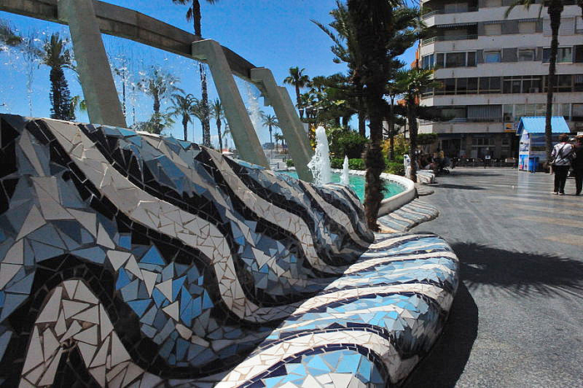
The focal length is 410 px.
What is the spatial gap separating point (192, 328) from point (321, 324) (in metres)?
0.64

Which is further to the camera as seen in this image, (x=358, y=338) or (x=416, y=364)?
(x=416, y=364)

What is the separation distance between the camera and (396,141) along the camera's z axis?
32.4m

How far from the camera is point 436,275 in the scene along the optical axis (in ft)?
9.48

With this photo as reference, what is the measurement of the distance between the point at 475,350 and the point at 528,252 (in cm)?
339

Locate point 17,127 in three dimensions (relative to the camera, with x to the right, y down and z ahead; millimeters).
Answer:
(-989, -239, 1494)

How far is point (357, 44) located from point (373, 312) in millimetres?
5310

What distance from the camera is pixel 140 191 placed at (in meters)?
1.92

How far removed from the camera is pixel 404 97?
23.2 m

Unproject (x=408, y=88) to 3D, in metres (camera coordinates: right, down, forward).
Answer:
(6.07, -5.47, 21.45)

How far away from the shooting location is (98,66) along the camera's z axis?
764 centimetres

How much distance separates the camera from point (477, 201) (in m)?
11.6

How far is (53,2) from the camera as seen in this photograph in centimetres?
769

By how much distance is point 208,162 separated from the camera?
244 centimetres

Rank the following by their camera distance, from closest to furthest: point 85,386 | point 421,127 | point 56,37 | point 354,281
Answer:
point 85,386
point 354,281
point 56,37
point 421,127

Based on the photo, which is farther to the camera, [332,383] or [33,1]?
[33,1]

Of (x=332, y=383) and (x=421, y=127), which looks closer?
(x=332, y=383)

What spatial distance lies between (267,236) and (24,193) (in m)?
1.55

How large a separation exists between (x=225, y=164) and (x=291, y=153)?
12.2 meters

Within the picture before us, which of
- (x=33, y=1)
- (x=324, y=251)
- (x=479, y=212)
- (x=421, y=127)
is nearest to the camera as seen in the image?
(x=324, y=251)

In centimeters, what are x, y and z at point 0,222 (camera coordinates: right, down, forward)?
(-96, 9, 136)

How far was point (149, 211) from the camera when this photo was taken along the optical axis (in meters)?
1.92

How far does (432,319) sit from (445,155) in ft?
146
